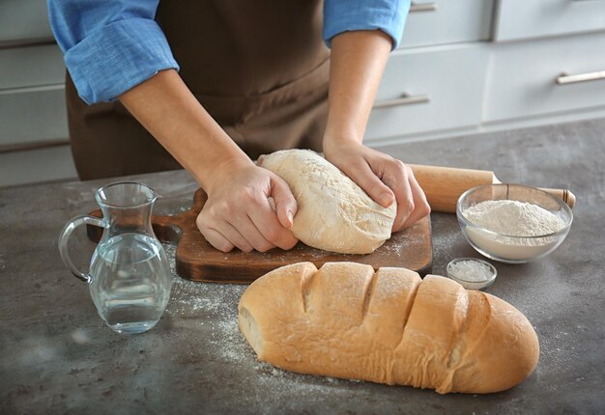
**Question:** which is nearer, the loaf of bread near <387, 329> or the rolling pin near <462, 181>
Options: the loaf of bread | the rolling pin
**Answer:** the loaf of bread

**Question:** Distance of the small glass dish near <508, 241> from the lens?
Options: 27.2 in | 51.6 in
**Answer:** 51.6 in

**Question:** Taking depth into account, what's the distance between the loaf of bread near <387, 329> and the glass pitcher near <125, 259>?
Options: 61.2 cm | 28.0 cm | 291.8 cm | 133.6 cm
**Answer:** 28.0 cm

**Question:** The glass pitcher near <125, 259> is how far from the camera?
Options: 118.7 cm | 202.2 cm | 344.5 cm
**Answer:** 118.7 cm

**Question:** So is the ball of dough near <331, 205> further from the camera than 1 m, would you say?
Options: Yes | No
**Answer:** Yes

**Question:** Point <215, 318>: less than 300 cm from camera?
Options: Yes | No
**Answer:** Yes

